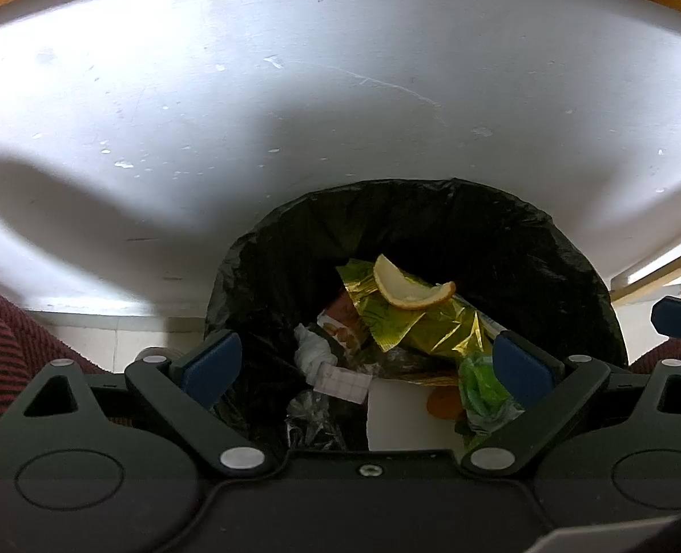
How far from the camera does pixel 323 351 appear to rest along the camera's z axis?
0.364 m

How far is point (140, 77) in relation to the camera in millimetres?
201

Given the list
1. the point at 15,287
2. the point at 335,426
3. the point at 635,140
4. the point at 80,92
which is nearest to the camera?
the point at 80,92

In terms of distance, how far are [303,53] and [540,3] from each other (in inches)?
4.94

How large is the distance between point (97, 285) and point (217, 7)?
0.451 metres

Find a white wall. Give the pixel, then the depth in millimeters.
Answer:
(315, 72), 211 millimeters

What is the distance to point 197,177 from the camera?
0.297 meters

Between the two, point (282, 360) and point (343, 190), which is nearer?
point (343, 190)

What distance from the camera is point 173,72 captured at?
0.659 feet

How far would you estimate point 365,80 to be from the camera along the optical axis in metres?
0.217

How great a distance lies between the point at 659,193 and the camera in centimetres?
33.6

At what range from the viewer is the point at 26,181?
27.9 centimetres

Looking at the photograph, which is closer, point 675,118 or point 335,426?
point 675,118

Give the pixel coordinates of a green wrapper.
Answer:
(478,385)

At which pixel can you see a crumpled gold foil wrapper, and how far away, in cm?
(418, 323), 33.6 cm

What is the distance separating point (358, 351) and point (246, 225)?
0.484 ft

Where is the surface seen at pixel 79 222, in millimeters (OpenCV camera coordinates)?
(-249, -44, 349)

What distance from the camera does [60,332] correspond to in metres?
0.610

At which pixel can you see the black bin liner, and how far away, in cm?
(515, 225), 31.6 cm

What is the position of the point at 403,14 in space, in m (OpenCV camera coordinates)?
(0.029, -0.124, 0.175)

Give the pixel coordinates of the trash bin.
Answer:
(418, 271)

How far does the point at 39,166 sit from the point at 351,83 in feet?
0.818
